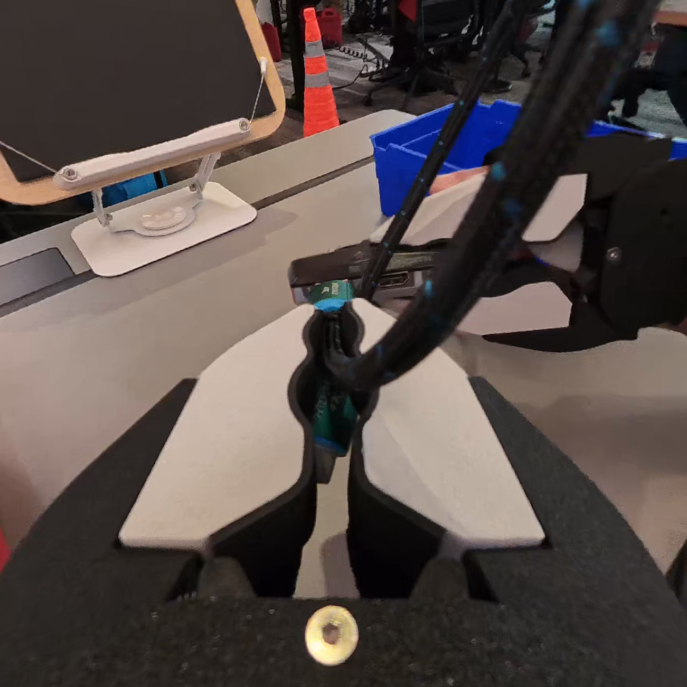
the point at (x=357, y=69) depth estimate (inches): 144.9
farther from camera (the point at (x=223, y=479) vs the point at (x=194, y=253)): point at (x=194, y=253)
the point at (x=191, y=129) distance from the point at (x=379, y=272) (inches): 15.9
the point at (x=379, y=272) depth value (inches): 6.6
the point at (x=314, y=62) distance from lens (inches): 74.4
the point at (x=217, y=464) depth estimate (inches): 2.9
d(the point at (x=314, y=62), the point at (x=194, y=253)) (inches): 69.8
true distance the point at (x=223, y=479) to the point at (x=357, y=69) (inches): 170.9
